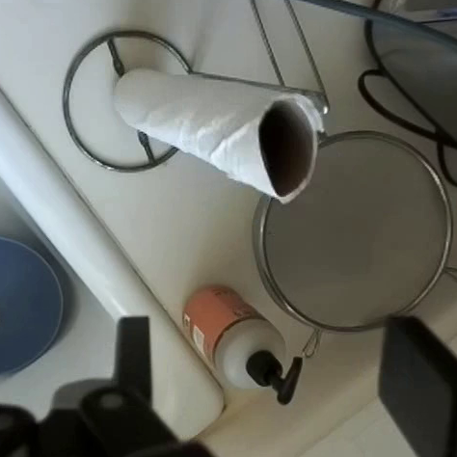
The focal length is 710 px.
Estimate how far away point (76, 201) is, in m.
0.662
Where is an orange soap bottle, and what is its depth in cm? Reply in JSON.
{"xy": [223, 331], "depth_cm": 65.5}
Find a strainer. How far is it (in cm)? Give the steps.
Pixel: (358, 235)
Endpoints: (280, 309), (431, 165)
Apparent span = √((431 − 280)² + (309 − 165)²) = 209 px
True span ≈ 21.9 cm
Depth = focal length × true span / apparent span = 710 × 21.9 / 209 = 74.4 cm
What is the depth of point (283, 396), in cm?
61.0
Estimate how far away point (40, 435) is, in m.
0.120
